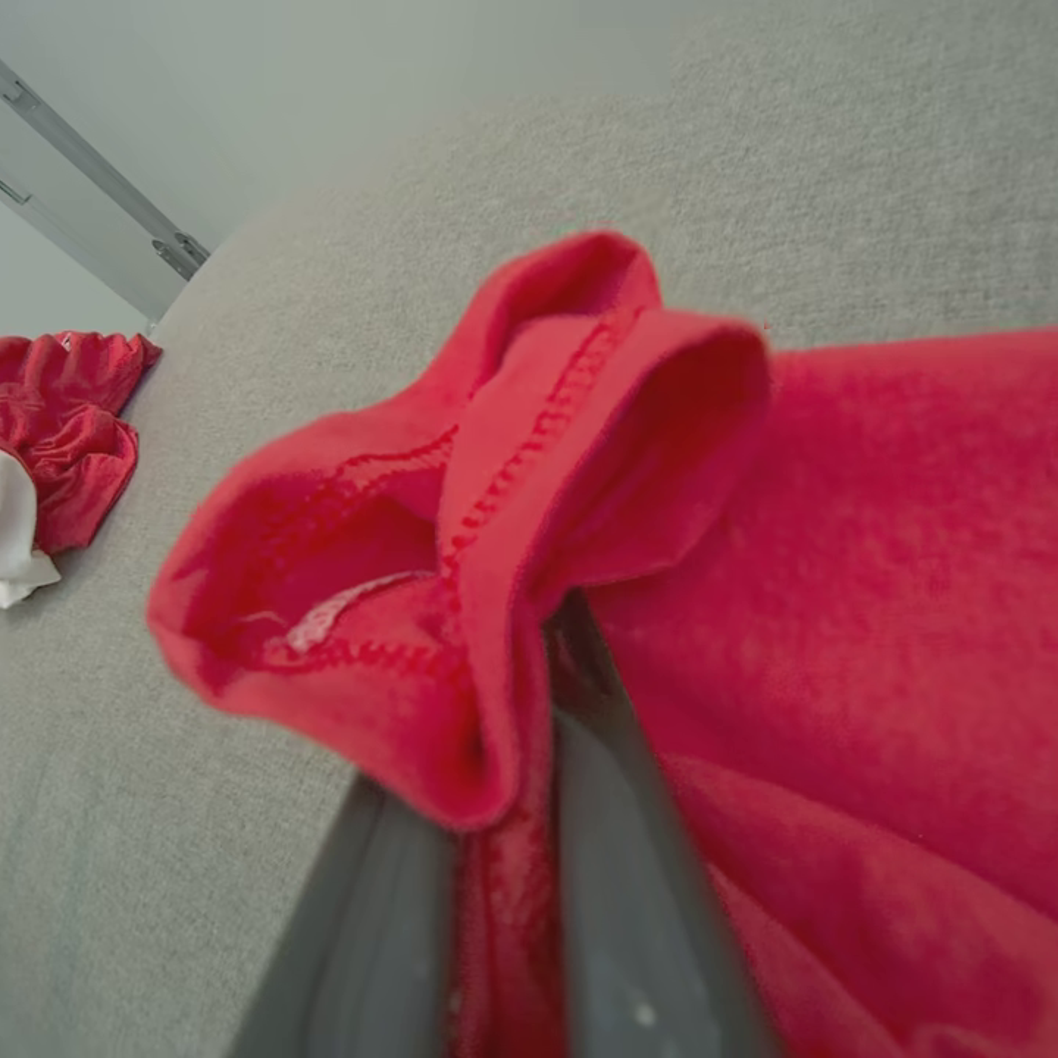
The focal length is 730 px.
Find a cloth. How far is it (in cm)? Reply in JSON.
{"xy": [2, 460], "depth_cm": 32.0}
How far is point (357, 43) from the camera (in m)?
0.732
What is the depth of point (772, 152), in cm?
21.3
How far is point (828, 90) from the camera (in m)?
0.215
